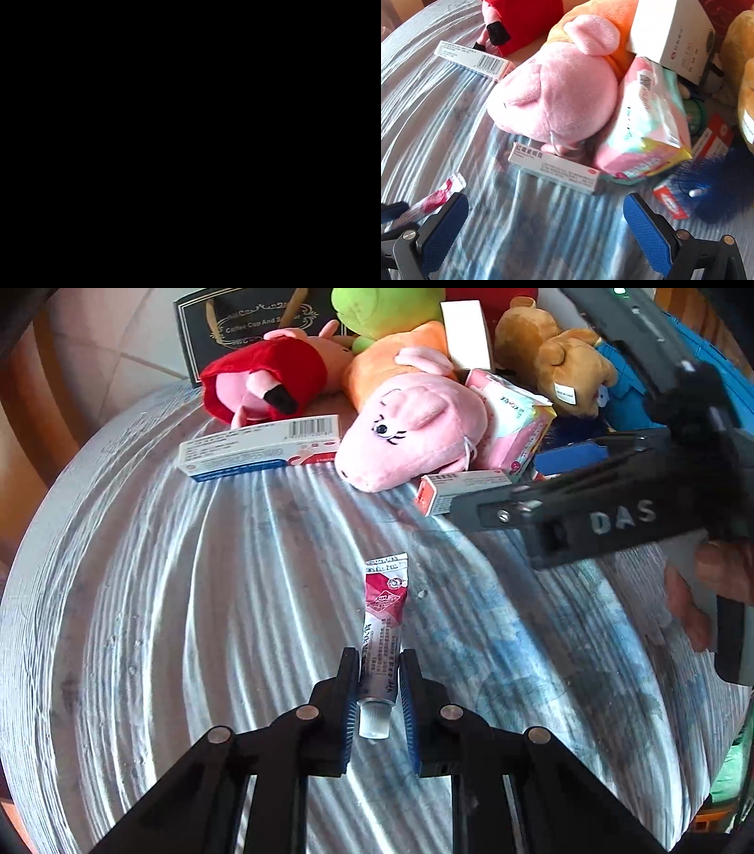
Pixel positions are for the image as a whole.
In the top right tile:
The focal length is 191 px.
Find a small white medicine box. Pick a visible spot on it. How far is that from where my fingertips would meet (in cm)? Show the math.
Where the fingertips would meet: at (548, 191), depth: about 12.9 cm
Small white medicine box: at (554, 167), depth: about 14.3 cm
Ahead = object depth - fingertip depth = 14.3 - 12.9 = 1.4 cm
Right of the fingertips: about 0.5 cm
Down from the fingertips: about -1.5 cm
Distance = sqrt(ahead^2 + right^2 + down^2) = sqrt(1.4^2 + 0.5^2 + (-1.5)^2) = 2.1 cm
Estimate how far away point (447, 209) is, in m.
0.086
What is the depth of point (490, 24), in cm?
18.7
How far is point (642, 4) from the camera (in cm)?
10.3
